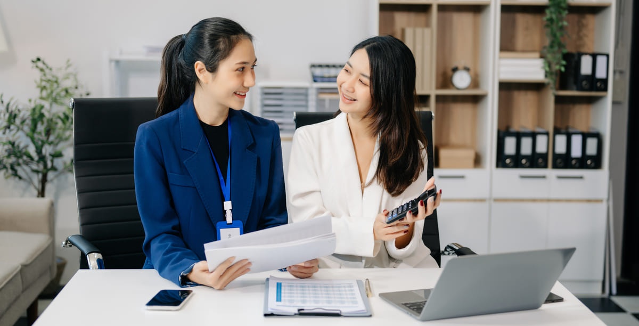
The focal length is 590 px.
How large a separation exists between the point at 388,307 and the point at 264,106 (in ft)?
7.40

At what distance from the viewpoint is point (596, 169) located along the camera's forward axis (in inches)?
136

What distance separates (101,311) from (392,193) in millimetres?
936

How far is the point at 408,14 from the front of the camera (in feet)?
11.9

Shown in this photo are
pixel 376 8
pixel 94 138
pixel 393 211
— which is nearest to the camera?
pixel 393 211

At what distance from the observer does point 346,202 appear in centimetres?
186

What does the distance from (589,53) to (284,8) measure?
184 centimetres

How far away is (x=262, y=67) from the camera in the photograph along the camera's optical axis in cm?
364

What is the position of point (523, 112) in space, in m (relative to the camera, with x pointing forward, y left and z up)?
(3.74, -1.30, 0.32)

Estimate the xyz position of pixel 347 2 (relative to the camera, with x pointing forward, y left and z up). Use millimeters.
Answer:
(3656, -177, 996)

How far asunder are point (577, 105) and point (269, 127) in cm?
256

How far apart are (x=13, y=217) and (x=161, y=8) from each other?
4.81 feet

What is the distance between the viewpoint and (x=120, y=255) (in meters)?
2.13

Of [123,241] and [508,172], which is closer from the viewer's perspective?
[123,241]

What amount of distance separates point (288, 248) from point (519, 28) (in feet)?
9.54

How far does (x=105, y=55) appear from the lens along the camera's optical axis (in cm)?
339

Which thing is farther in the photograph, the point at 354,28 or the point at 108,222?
the point at 354,28

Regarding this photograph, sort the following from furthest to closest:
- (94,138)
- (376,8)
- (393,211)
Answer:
1. (376,8)
2. (94,138)
3. (393,211)

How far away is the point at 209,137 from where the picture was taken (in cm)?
180

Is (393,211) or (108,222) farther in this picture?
(108,222)

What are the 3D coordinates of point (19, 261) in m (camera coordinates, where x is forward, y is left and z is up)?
(2.58, 1.31, -0.43)

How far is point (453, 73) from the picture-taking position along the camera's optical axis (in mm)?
3580

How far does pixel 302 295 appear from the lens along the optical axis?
134 centimetres
